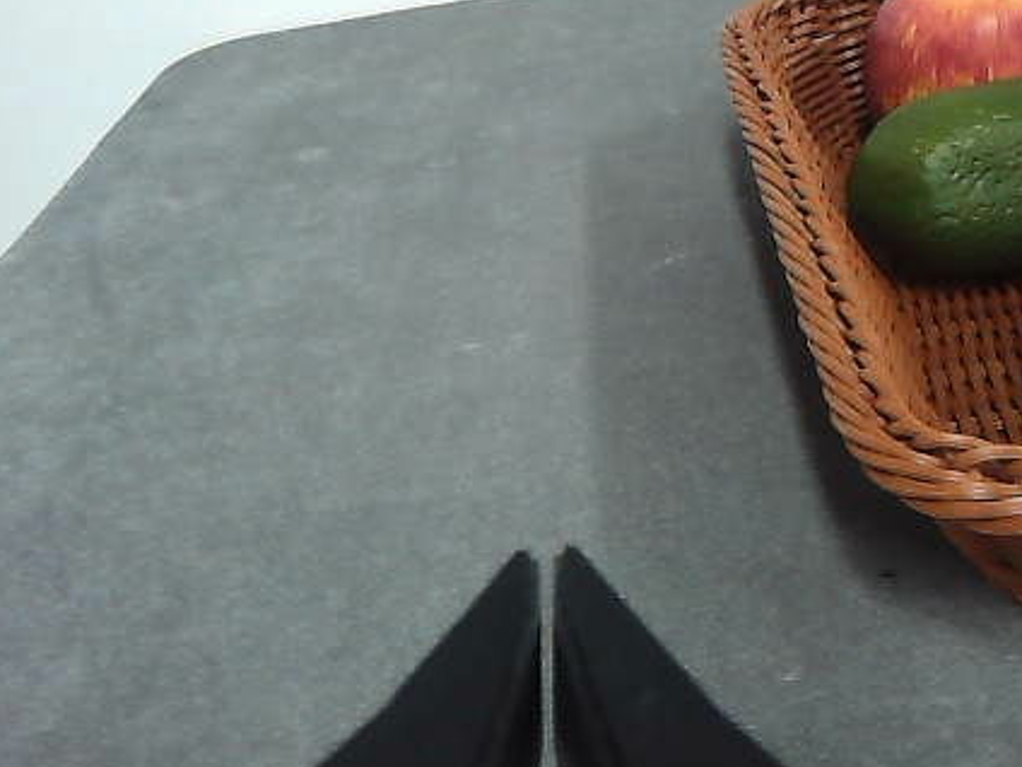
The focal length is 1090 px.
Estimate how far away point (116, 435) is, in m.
0.365
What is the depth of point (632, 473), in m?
0.306
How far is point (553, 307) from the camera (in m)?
0.386
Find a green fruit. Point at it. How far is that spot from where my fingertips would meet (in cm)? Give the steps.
Where the fingertips would meet: pixel (557, 582), depth ≈ 12.3 cm
Green fruit: pixel (989, 179), depth ≈ 30.6 cm
Ahead = object depth - fingertip depth = 30.6 - 12.3 = 18.3 cm
Right of the fingertips ≈ 12.2 cm
Down from the fingertips ≈ -6.9 cm
Straight-line distance = √(ahead² + right² + down²) = √(18.3² + 12.2² + (-6.9)²) = 23.1 cm
